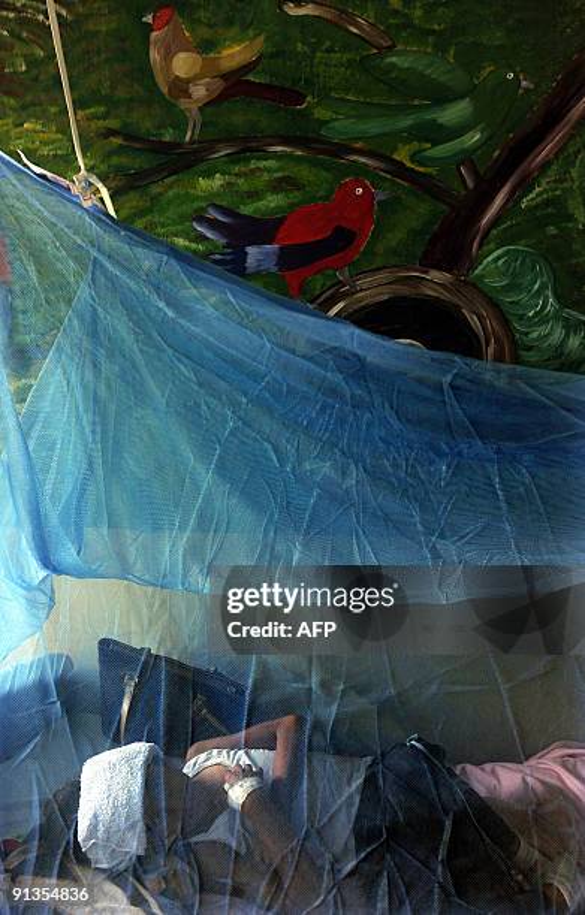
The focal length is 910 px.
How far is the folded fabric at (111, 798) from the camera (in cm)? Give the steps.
Edges: (119, 747), (107, 870)
Actual span ~ 18.0 cm
Apparent span = sqrt((119 - 107)**2 + (870 - 747)**2) = 124 px
Depth = focal length * actual span / apparent span = 910 * 18.0 / 124 = 132.1 cm
